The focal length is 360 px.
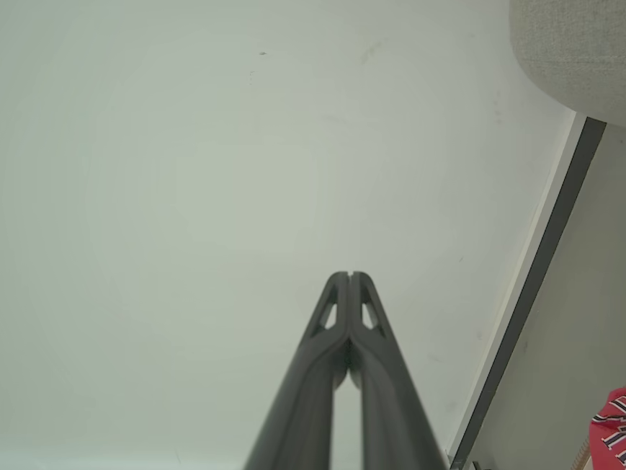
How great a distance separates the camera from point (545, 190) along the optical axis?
62.3 centimetres

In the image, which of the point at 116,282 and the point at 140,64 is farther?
the point at 116,282

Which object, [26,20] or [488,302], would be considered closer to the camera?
[26,20]

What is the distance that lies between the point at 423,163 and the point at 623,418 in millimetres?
460

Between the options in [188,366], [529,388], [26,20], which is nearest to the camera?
[26,20]

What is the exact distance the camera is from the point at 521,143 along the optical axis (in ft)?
1.94

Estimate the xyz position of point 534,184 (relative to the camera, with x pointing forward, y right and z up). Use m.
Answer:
(0.623, 0.416, 0.096)

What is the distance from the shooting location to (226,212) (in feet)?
2.19

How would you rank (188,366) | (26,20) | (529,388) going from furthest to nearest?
1. (188,366)
2. (529,388)
3. (26,20)

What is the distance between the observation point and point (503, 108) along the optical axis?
57.0cm

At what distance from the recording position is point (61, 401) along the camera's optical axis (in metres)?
0.90

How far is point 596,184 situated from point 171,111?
2.427 feet

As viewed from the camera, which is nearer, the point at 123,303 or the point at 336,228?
the point at 336,228

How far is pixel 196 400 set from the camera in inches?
34.88

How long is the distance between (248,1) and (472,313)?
2.344 feet

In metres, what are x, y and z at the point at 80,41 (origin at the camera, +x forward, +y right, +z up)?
(0.555, -0.338, 0.281)

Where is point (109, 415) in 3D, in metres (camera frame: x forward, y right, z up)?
(0.914, -0.523, -0.462)

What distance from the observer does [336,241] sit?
68.6cm

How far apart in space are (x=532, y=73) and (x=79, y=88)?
0.63 m

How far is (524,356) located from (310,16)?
2.638 feet

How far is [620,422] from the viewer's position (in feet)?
1.04

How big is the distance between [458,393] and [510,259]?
0.41m

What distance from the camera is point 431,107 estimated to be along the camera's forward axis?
57.5 centimetres
